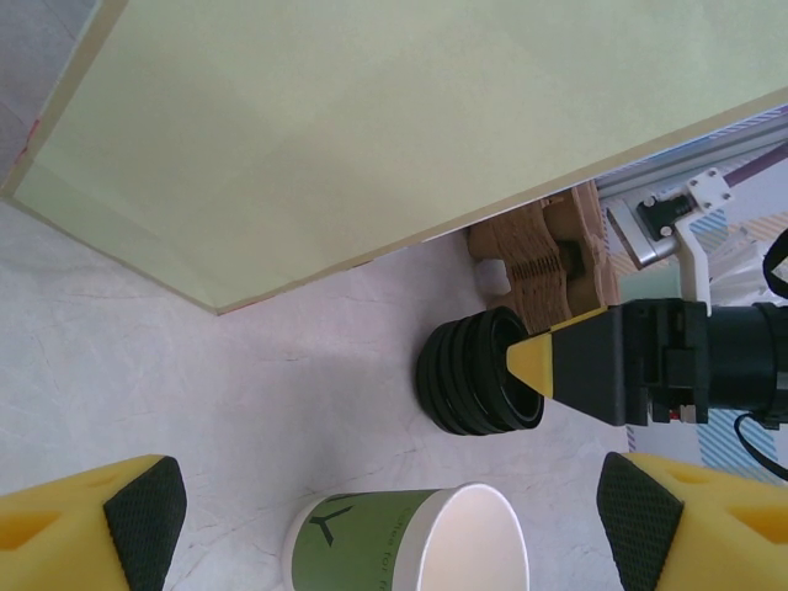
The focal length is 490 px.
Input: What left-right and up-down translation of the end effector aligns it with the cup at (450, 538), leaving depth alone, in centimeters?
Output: 3.4 cm right and 16.2 cm down.
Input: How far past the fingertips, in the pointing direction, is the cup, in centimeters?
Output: Approx. 11.0 cm.
